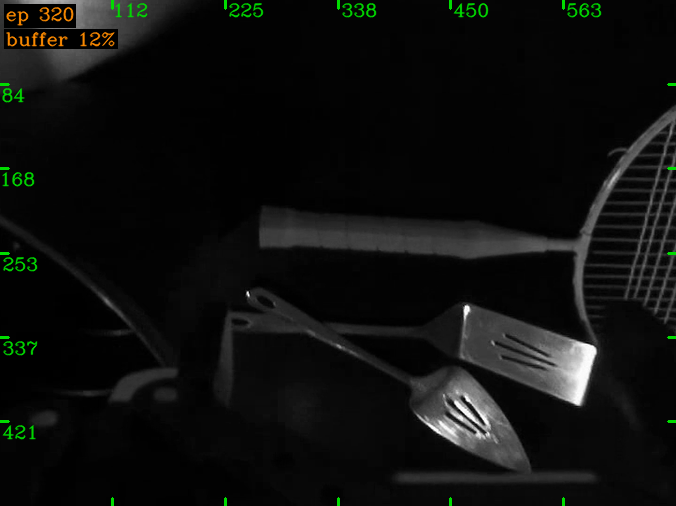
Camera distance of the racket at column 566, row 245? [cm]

50 cm

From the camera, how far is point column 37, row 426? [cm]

10 cm

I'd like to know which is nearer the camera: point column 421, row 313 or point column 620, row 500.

Point column 620, row 500

